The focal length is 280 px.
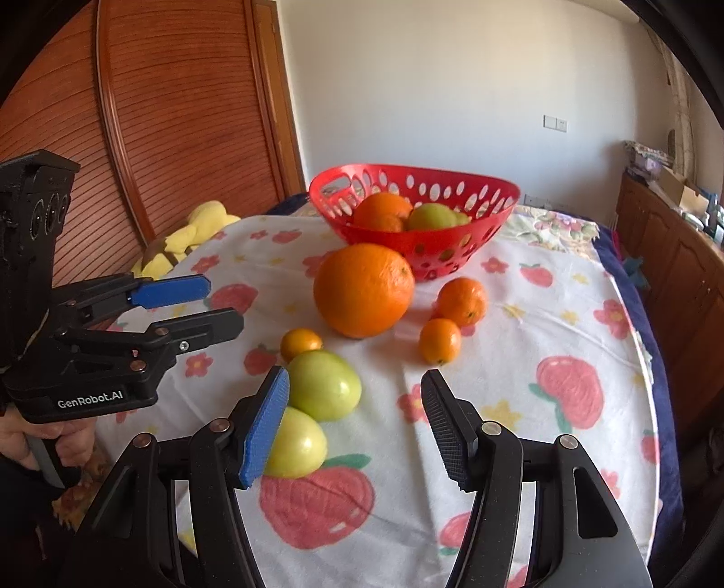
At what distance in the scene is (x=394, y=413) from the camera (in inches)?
7.61

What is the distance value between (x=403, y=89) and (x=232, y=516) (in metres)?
2.096

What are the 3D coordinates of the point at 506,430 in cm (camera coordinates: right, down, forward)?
(4.8, 4.1, 7.1)

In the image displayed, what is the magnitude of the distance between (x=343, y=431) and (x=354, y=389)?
0.036 metres

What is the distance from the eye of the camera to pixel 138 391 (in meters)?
0.082

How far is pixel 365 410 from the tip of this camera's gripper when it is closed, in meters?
0.084

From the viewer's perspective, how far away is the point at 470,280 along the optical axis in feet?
0.770

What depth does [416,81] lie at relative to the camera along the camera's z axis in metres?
1.409

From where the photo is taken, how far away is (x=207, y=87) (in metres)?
0.690

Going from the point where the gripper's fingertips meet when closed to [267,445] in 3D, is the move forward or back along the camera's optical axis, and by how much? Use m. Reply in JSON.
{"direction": "back", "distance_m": 0.047}

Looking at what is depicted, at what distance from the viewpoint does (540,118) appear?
121.4 cm

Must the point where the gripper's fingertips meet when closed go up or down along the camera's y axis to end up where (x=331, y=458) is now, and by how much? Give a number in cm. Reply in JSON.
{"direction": "down", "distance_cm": 7.4}

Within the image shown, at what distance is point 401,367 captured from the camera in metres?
0.225

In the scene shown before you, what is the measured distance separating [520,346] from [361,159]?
207.5 cm

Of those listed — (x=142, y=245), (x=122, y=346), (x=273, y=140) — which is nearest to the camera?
(x=122, y=346)

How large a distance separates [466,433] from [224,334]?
12.7cm

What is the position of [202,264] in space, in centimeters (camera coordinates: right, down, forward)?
(-25.0, -5.6, 40.7)

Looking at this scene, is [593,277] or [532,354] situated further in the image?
[593,277]

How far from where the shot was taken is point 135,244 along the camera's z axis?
674 millimetres

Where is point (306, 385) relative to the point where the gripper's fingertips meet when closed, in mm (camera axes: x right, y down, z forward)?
(-32, 19, 43)

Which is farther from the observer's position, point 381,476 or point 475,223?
point 475,223

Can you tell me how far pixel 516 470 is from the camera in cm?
5.4

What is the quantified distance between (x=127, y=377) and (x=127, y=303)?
9.4cm

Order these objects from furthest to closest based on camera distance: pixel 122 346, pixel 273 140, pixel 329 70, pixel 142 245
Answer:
pixel 329 70 → pixel 273 140 → pixel 142 245 → pixel 122 346

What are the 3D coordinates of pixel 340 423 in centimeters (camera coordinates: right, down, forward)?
(-1.0, 9.2, 19.1)

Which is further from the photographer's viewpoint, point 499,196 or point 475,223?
point 499,196

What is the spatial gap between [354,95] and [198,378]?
2094 mm
